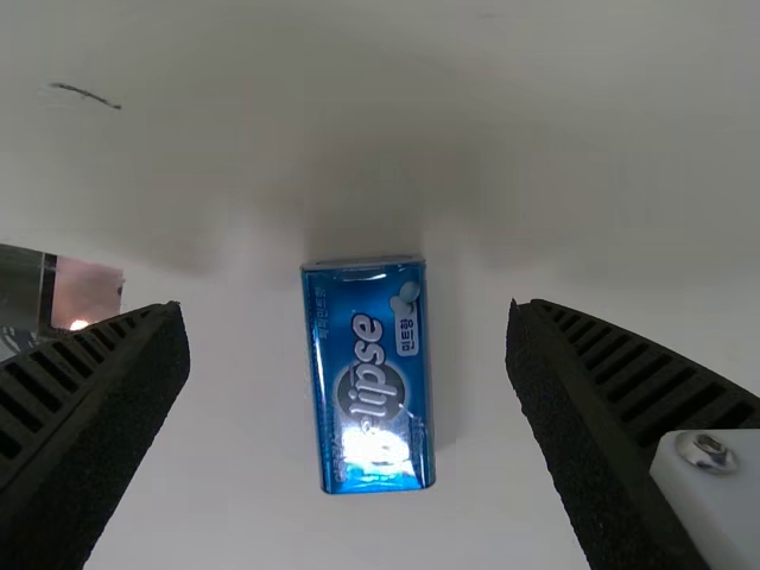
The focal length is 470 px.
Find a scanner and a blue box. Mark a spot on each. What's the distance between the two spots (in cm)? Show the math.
Scanner: at (86, 296), depth ≈ 16.5 cm
Blue box: at (371, 379), depth ≈ 14.7 cm
Difference in the image plane ≈ 10.5 cm
Depth difference = 16.5 − 14.7 = 1.8 cm
Straight-line distance = √(difference in the image plane² + depth difference²) = √(10.5² + 1.8²) = 10.7 cm
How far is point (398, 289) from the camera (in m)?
0.144
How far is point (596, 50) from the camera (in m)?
0.156
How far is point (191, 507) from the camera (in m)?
0.178
